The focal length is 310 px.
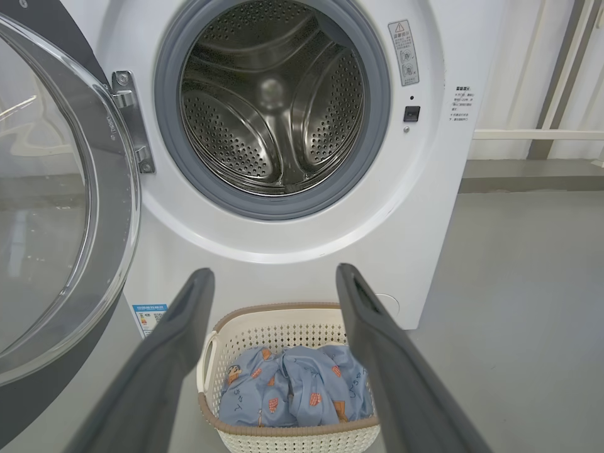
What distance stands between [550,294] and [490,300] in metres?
0.16

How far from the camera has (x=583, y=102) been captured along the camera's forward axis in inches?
51.62

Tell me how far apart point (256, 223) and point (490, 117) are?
127.5cm

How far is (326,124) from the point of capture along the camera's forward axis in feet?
1.56

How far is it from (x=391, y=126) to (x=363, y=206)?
13.1cm

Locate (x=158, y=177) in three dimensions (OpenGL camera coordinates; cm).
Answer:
(-21.3, 7.2, -44.7)

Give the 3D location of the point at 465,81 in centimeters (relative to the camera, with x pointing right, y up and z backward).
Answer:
(21.5, 19.2, -41.5)

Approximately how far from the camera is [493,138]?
4.450 ft

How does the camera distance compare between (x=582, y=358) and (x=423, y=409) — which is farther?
(x=582, y=358)

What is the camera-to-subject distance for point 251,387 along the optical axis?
18.45 inches

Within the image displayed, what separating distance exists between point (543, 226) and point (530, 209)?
0.453 feet

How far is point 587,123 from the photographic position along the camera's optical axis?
1328 mm

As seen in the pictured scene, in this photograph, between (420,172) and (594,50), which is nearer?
(420,172)

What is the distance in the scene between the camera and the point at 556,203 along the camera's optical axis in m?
1.25

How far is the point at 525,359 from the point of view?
62.2 cm

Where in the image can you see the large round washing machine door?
(2, 207)

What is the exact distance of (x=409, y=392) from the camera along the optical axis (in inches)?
2.70

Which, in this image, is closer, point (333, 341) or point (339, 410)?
point (339, 410)
